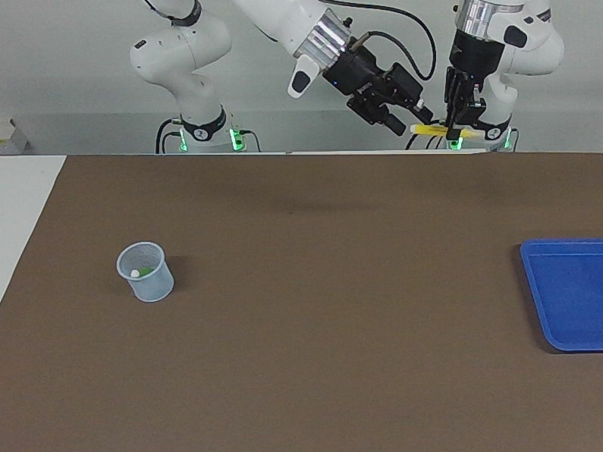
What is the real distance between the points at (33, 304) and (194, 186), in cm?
42.9
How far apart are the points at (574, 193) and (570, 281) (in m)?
0.272
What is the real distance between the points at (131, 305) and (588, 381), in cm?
92.7
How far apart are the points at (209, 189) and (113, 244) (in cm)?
25.6
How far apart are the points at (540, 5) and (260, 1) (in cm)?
73.6
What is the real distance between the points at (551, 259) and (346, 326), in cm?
49.1
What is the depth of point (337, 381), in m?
0.892
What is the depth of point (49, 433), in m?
0.825
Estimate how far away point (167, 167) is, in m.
1.206
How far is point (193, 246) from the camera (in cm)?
106.5
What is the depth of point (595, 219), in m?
1.129
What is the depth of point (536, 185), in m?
1.185
